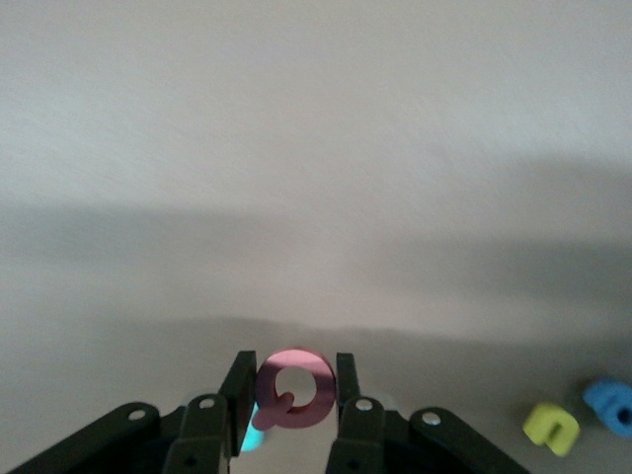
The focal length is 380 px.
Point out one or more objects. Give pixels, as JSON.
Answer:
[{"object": "pink letter", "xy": [293, 387]}]

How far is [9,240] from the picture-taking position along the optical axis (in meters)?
0.211

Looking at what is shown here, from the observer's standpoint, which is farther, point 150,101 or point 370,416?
point 150,101

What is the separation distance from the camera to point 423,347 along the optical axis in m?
0.218

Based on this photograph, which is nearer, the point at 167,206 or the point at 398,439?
the point at 398,439

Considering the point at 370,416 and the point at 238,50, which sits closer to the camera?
the point at 370,416

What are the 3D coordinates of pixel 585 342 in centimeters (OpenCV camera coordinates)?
(15.3, 5.8, 21.8)

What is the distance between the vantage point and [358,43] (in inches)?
7.89

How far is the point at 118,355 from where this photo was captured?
0.715 feet

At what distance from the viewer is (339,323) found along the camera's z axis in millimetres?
216

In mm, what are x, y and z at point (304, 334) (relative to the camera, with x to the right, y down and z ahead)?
(-8, 53, 217)

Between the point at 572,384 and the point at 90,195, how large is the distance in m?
0.294

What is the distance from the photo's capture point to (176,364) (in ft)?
0.717

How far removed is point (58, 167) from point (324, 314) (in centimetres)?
16.6

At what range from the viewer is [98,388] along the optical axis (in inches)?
8.66

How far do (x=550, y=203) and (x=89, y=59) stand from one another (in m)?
0.261

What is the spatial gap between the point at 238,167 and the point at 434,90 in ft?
0.369

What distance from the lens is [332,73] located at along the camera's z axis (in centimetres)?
20.2
